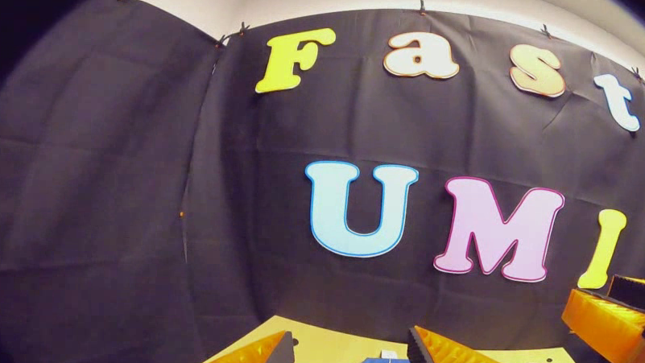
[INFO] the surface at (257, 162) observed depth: 48.4 centimeters.
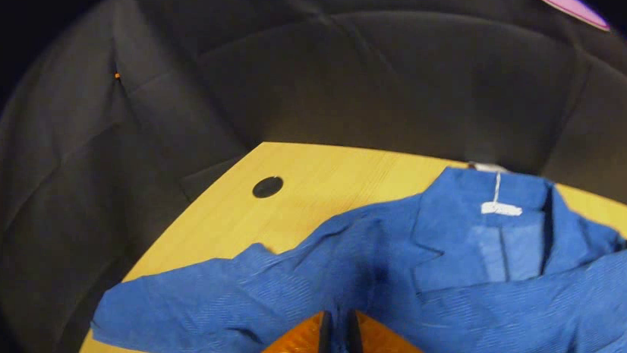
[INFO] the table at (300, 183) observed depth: 36.8 centimeters.
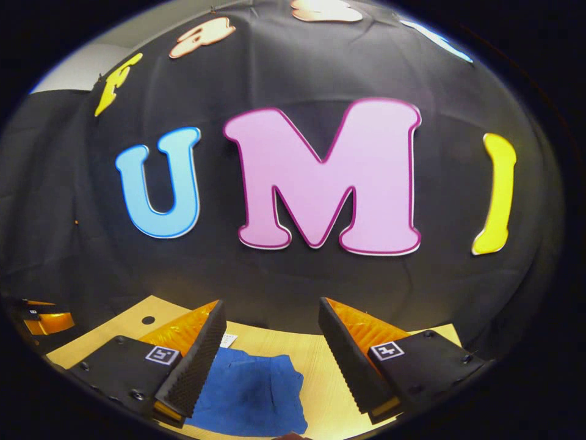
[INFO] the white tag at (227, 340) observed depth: 44.4 centimeters.
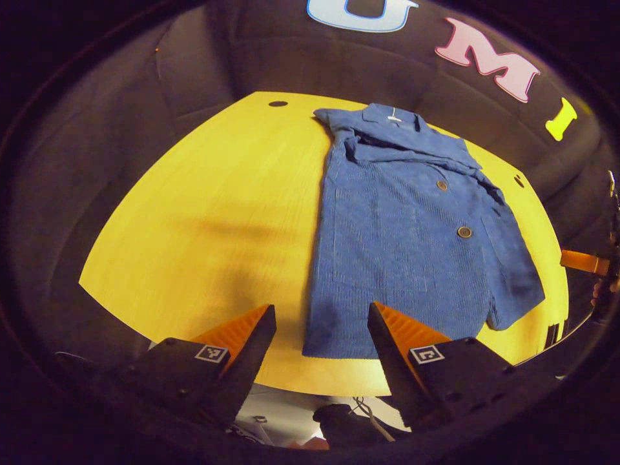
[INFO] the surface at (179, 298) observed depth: 18.6 centimeters.
